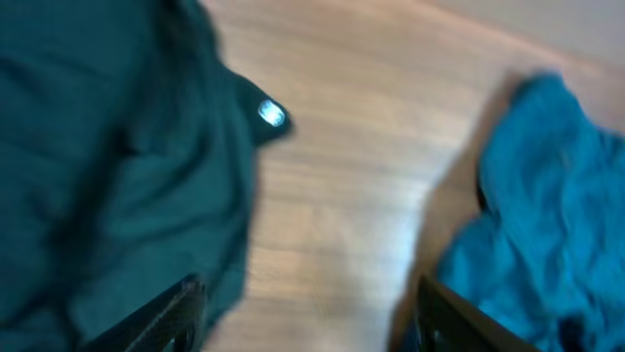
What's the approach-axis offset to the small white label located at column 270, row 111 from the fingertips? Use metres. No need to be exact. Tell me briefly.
About 0.25 metres along the axis.

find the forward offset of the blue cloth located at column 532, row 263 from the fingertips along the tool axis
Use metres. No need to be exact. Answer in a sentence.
The blue cloth located at column 532, row 263 is 0.20 metres ahead.

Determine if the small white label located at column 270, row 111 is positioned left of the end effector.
yes

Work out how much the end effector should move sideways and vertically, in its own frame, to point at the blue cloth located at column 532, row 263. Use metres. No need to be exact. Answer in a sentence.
It's 0.25 metres right and 0.17 metres down in the gripper's frame.

